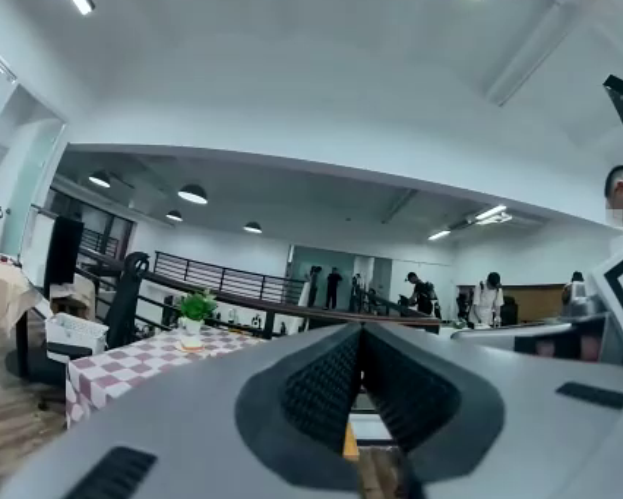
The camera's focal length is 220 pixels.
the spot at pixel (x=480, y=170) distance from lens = 157cm
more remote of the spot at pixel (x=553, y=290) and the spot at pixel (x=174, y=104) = The spot at pixel (x=553, y=290)
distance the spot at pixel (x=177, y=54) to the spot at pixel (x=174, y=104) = 103cm
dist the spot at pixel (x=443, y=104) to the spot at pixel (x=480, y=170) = 82cm
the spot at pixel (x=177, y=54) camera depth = 211cm
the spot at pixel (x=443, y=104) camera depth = 169cm
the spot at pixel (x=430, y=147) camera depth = 165cm
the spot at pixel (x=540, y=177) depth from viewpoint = 148cm
